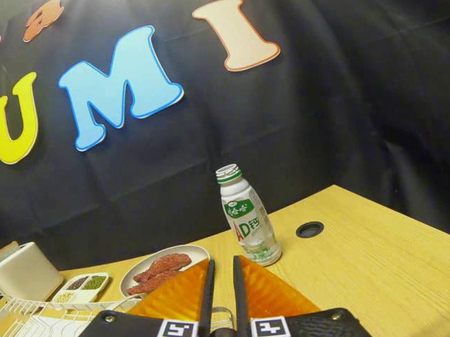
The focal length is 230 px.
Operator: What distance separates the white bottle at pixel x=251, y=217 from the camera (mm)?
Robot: Approx. 321 mm.
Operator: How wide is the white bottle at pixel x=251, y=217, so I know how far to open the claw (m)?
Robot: Approx. 0.058 m.
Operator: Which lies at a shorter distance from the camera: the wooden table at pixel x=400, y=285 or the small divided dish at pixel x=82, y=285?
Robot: The wooden table.
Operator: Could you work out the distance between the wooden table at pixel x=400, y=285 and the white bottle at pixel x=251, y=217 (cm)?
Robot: Approx. 23.7 cm.
